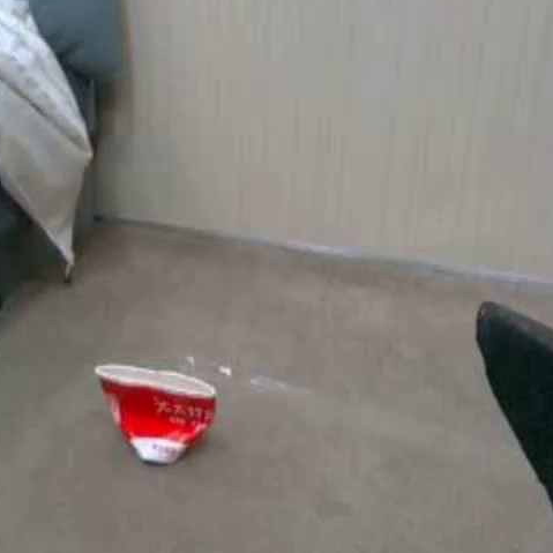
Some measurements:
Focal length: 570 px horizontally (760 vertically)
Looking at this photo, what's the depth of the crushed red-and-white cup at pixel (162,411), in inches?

28 in or so.

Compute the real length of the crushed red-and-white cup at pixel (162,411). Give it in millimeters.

127 mm, roughly.

